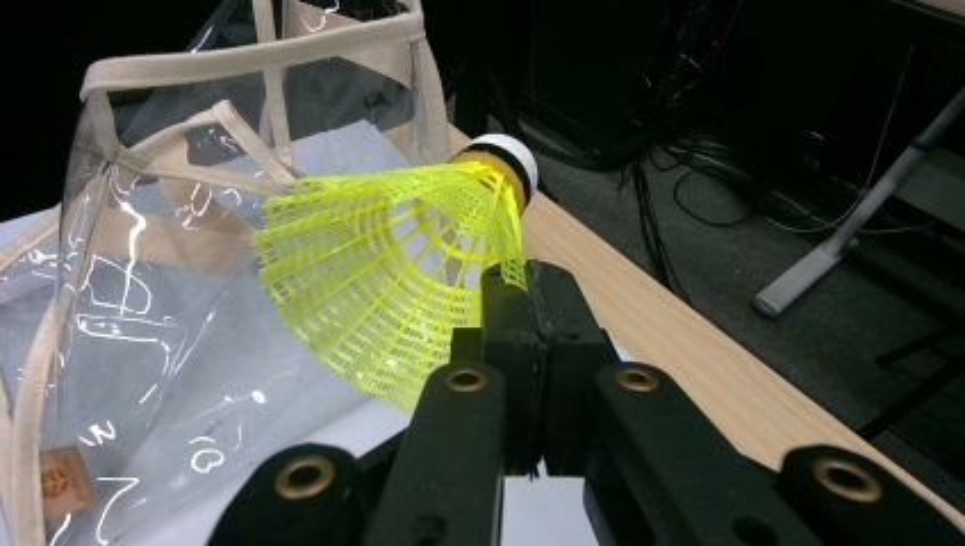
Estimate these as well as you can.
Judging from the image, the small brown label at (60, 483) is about 3.0 cm long.
